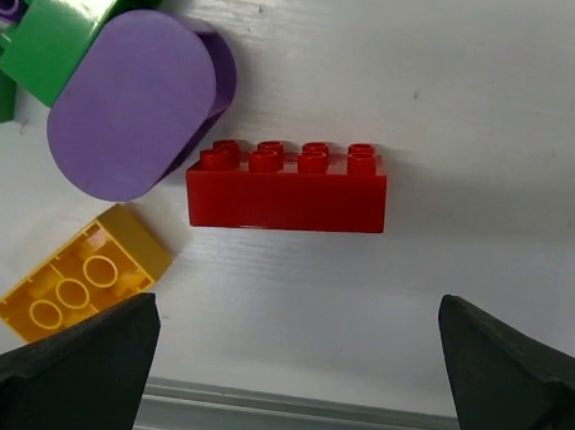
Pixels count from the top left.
- If sunlight bounced off a mirror at the green brick at (x=72, y=3) and landed on the red lego at (x=311, y=189), which way in the frame would the reflected light travel, left or right?
- Right.
- If the arm reached for the image centre instead of the green brick at (x=72, y=3), which way would it be off from the green brick at (x=72, y=3), right or left?
- Right.
